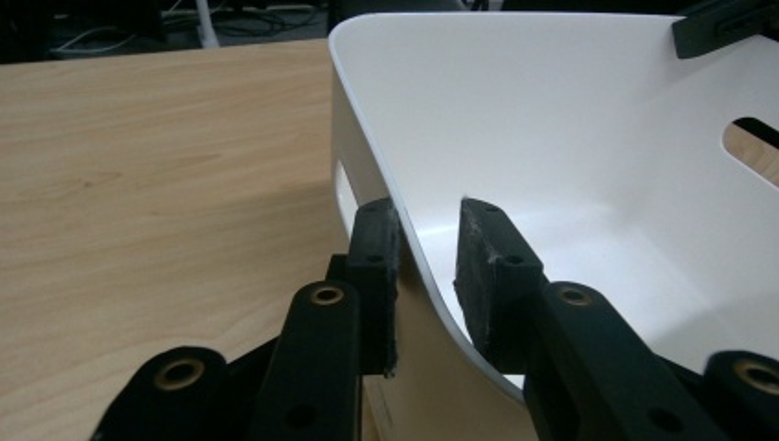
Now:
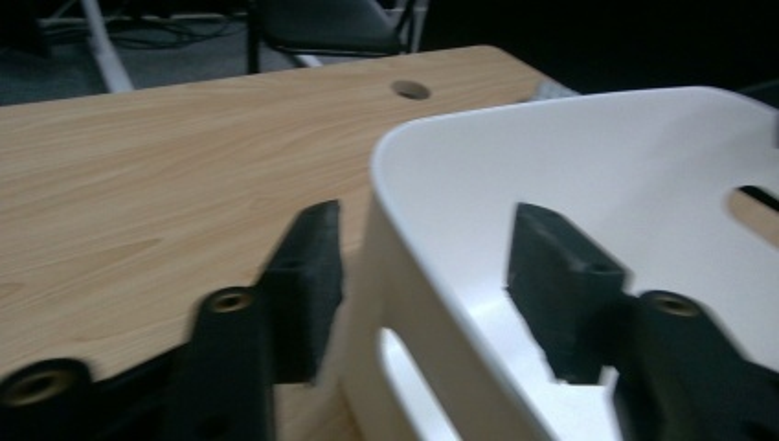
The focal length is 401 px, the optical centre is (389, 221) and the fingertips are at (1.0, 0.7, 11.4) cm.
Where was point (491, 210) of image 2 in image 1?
[469, 127]
